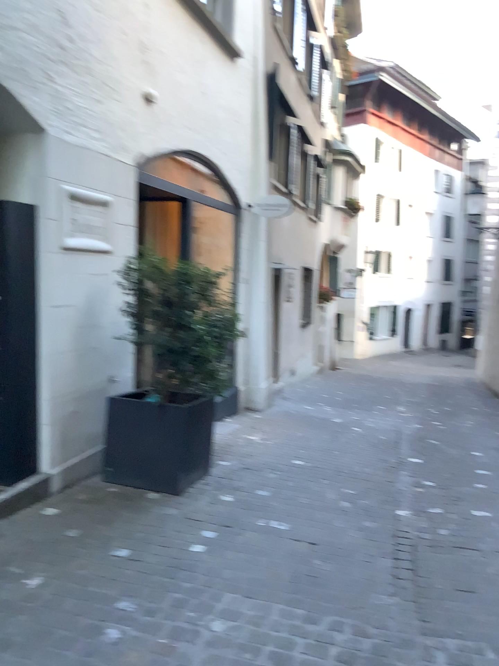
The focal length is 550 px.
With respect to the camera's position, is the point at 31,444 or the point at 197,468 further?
the point at 197,468

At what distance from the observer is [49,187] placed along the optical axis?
11.2ft

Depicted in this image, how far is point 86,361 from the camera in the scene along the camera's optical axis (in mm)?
3943

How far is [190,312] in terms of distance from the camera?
3902 millimetres

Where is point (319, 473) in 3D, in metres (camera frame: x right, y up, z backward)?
(0.59, -1.21, -4.55)

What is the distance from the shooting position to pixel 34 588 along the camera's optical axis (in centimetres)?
242

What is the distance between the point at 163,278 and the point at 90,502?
60.8 inches

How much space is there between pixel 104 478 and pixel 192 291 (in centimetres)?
145

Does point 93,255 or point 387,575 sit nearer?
point 387,575

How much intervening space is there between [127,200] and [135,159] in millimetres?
323

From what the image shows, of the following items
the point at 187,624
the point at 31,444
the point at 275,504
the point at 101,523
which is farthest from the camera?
the point at 275,504

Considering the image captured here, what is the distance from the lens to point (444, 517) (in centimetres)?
375

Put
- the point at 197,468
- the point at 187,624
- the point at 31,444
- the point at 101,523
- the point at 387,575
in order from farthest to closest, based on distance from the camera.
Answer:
the point at 197,468, the point at 31,444, the point at 101,523, the point at 387,575, the point at 187,624

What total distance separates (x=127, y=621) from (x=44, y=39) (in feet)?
10.4

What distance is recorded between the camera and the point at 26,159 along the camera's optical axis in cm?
338

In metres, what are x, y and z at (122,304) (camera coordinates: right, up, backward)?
(-0.92, 0.15, -4.02)

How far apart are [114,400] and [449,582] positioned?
2.39m

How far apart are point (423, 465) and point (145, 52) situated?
4.12m

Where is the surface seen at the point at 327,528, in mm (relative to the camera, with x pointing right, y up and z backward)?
(483, -1236, -3387)

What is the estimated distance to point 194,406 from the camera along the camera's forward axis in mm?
3928

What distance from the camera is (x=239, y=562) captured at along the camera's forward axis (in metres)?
2.83

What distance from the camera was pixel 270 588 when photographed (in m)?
2.60

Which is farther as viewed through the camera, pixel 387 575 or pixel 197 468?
pixel 197 468
